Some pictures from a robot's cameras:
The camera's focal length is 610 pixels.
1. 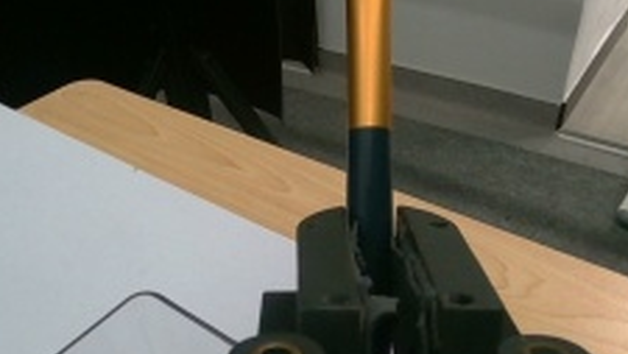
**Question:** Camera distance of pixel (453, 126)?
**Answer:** Around 166.7 cm

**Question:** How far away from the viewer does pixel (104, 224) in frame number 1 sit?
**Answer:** Around 38.4 cm

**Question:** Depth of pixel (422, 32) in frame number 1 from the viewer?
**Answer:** Around 170.7 cm

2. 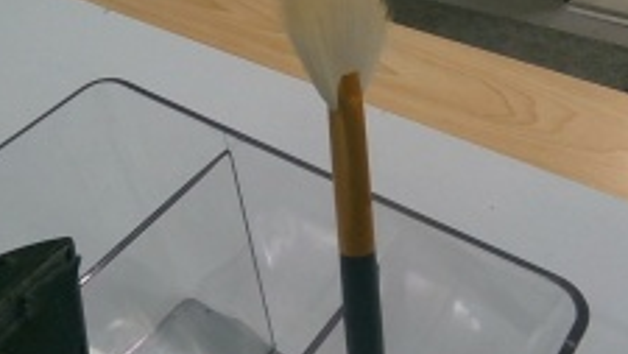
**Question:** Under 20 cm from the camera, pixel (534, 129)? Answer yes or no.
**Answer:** No

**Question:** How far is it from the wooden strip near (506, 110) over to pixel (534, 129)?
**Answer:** Around 2.0 cm

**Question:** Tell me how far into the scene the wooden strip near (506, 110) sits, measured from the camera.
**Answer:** Around 32.5 cm

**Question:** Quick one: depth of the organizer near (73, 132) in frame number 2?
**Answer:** Around 15.4 cm

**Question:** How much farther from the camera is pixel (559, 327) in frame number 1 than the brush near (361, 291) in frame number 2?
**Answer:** 20.4 cm

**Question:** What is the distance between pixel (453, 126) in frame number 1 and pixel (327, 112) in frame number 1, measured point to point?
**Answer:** Around 35.7 cm

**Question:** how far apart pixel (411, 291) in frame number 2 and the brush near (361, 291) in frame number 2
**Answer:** Around 2.1 cm

